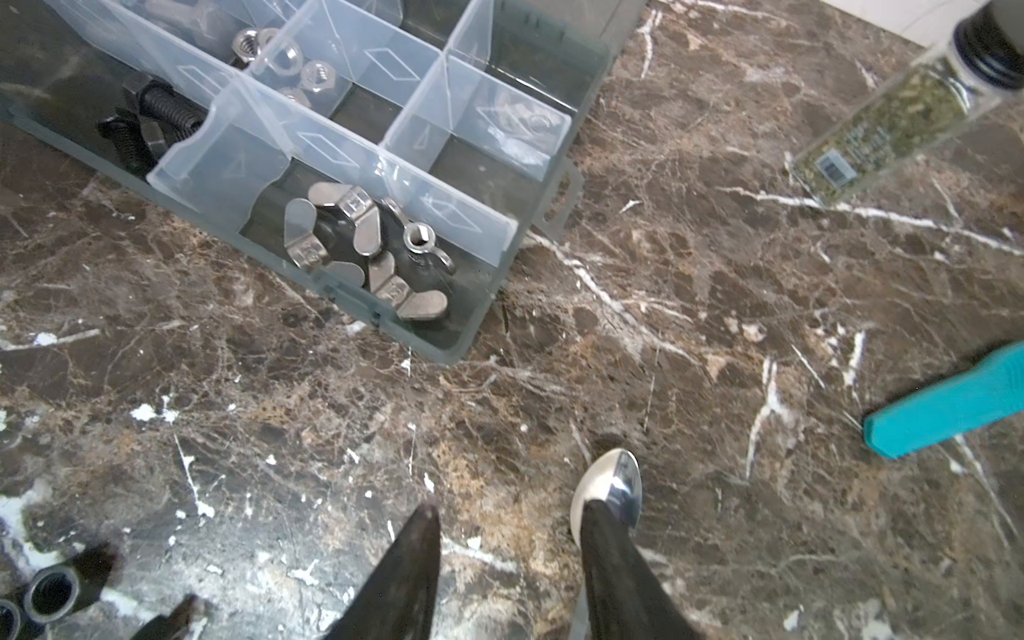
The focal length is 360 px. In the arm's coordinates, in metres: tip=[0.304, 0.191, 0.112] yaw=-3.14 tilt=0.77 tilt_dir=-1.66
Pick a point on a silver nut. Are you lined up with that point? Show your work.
Silver nut: pixel (318, 78)
Going straight down, the gripper lands at: (491, 477)
Gap right in the image: about -0.104 m
Gap up in the image: about 0.206 m
Image right, in the arm's axes = (cos(yaw), sin(yaw)) = (cos(-3.14), sin(-3.14)) = (-1.000, -0.002)
Image up, in the arm's axes = (-sin(yaw), cos(yaw)) = (0.002, -1.000)
Move = gap right * image right + gap up * image up = -0.104 * (-1.000, -0.002) + 0.206 * (0.002, -1.000) = (0.104, -0.206) m
Goal = tip + move = (0.304, 0.191) + (0.104, -0.206) = (0.408, -0.015) m
Distance to move = sqrt(0.104^2 + (-0.206)^2) = 0.231 m
Lined up (within 0.02 m)? 0.231 >= 0.02, so no
